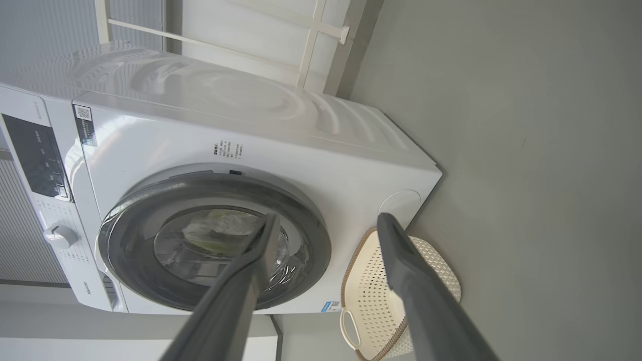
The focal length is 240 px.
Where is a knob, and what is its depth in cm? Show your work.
Position in the image: (59, 235)
Edges: (52, 225), (70, 247)
Span in the image = √((70 - 52)² + (247 - 225)²) = 28 px
Actual span ≈ 5.2 cm
Depth = focal length · actual span / span in the image = 240 · 5.2 / 28 = 44.6 cm
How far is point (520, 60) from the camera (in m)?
0.411
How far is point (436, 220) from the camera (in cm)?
55.1
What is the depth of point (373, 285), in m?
0.665
